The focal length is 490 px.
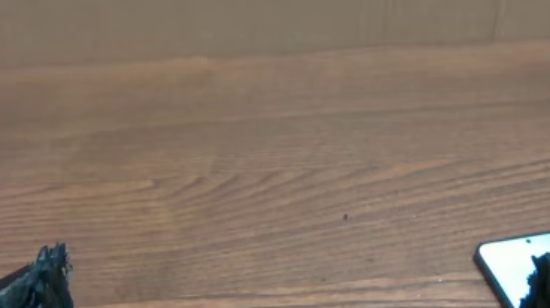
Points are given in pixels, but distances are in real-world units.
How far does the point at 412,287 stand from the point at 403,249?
0.033 m

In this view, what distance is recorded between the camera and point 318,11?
0.587 m

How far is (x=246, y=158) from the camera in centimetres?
42.6

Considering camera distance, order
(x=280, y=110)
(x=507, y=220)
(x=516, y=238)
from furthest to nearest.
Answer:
1. (x=280, y=110)
2. (x=507, y=220)
3. (x=516, y=238)

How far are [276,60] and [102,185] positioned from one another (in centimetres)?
27.7

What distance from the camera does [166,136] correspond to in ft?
1.522

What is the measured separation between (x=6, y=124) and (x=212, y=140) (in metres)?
0.218

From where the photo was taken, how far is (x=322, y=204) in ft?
1.213

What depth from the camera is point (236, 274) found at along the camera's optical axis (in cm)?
32.0

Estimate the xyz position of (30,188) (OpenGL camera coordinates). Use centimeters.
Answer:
(-19.8, -2.7, -40.8)

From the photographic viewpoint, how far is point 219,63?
596 mm

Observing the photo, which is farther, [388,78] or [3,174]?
[388,78]

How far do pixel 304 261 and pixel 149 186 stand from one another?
0.149 metres

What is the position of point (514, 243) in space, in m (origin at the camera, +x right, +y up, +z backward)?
(0.158, -0.059, -0.314)

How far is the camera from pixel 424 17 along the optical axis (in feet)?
1.949

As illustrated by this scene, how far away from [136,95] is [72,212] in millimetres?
188

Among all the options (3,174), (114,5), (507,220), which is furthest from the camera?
(114,5)

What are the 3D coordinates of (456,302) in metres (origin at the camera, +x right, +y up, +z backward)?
(0.109, -0.089, -0.290)

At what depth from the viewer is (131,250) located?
34.3 cm

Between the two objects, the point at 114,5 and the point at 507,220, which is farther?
the point at 114,5

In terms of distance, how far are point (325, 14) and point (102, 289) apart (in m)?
0.413

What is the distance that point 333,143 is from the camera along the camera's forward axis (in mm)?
436

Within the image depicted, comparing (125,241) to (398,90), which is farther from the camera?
(398,90)
